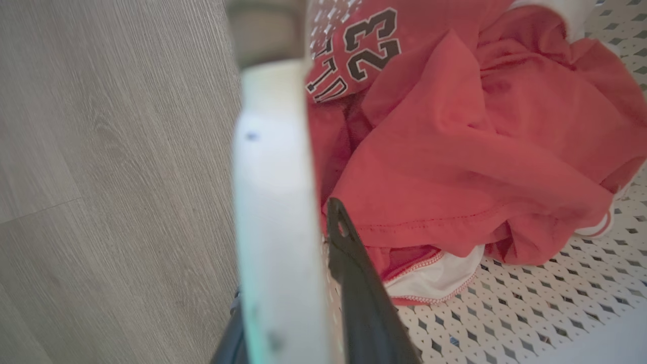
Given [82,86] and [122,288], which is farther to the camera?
[122,288]

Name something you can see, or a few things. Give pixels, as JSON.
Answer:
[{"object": "white side handle", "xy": [273, 177]}]

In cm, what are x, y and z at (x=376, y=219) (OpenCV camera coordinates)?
(2.9, 2.4, 13.1)

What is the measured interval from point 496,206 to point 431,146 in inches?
2.64

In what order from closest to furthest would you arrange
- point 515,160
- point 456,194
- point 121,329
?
1. point 515,160
2. point 456,194
3. point 121,329

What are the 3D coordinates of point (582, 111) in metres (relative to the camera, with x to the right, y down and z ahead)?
(0.151, -0.036, 0.136)

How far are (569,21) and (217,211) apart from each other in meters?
0.420

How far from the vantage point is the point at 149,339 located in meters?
0.418

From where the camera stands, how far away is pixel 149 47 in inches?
13.13

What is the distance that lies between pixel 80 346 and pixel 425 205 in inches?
24.50

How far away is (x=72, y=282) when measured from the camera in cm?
37.9

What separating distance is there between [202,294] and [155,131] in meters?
0.272

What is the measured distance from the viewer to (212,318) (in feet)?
1.379

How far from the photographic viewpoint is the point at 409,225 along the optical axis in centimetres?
13.5

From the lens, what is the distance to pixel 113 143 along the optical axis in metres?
0.348

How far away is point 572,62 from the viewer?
14.0 cm

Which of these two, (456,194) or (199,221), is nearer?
(456,194)

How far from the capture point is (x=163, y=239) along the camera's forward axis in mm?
381
